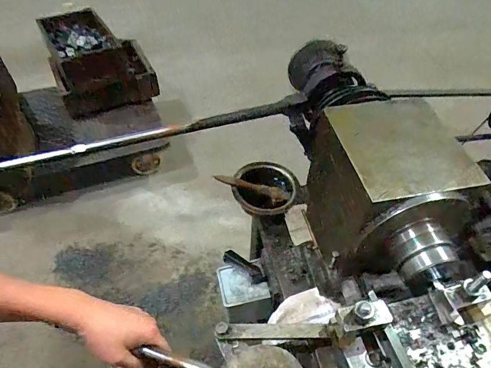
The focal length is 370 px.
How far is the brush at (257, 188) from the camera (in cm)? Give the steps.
Opposite edges: (216, 175), (285, 201)
Real size parallel to the image plane ~ 14.5 cm
Size in the image = sqrt((285 - 216)**2 + (201 - 175)**2) = 74 px
Distance from the camera = focal length * real size / size in the image = 370 * 14.5 / 74 = 72.5 cm
